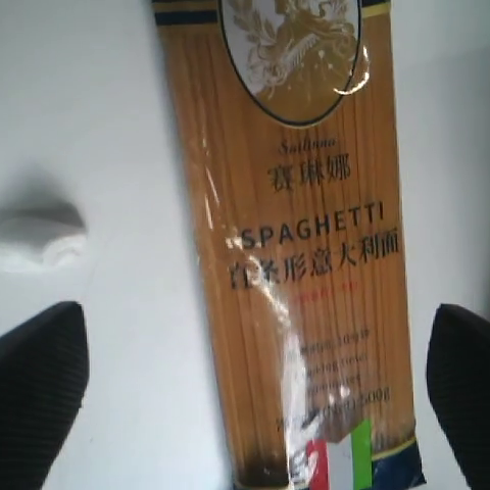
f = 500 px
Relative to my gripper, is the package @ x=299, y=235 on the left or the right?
right
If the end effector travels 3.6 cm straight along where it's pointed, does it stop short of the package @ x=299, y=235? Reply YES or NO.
YES
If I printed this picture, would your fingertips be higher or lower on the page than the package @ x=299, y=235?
lower
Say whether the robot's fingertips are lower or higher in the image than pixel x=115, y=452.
higher
